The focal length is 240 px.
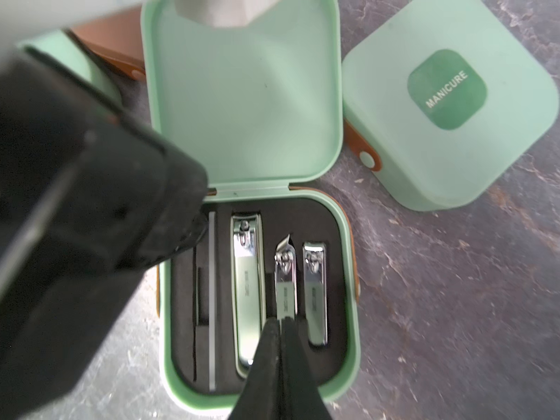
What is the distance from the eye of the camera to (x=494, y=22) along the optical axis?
14.2 cm

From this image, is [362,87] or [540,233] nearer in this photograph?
[362,87]

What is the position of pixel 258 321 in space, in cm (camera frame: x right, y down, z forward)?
(-1.2, 5.8, 13.5)

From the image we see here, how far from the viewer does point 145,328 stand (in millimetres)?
144

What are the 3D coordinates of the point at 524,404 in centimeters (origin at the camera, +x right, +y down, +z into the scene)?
(14.8, 11.0, 14.4)

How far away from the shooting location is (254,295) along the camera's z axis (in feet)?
0.447

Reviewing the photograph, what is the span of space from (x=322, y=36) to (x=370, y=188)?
0.090m

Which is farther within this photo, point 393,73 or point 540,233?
point 540,233

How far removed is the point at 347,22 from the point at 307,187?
123mm

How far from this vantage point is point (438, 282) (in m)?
0.151

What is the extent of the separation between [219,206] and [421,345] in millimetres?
147

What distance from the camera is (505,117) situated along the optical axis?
0.135 m

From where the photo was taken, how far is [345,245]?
142 mm

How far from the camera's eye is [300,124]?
139mm

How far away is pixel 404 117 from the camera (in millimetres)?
134

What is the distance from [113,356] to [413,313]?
183 millimetres

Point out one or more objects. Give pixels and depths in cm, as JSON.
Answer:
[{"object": "open mint case", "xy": [165, 327], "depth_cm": 13.3}, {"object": "slant-tipped clipper", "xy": [286, 280], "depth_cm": 13.8}]
